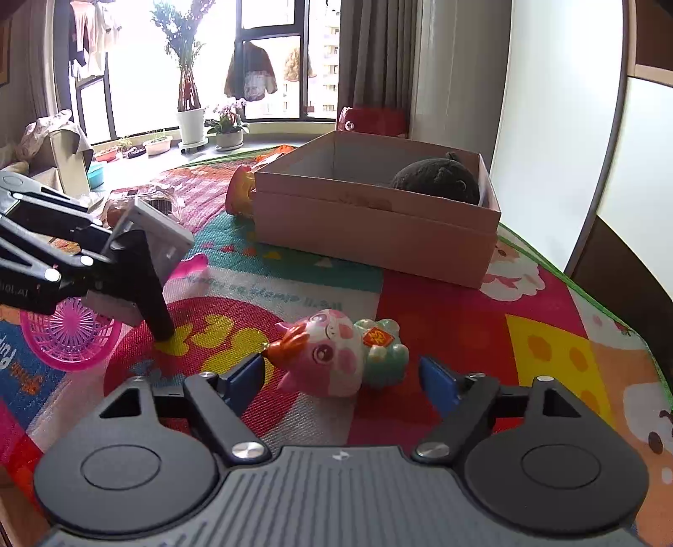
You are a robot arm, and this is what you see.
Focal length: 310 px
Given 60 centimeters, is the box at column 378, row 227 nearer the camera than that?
Yes
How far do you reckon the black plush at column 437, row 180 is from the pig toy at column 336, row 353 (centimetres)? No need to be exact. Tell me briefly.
They're about 20 centimeters apart.
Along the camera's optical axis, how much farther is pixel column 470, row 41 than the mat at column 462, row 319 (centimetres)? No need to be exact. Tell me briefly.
My estimate is 46 centimeters.
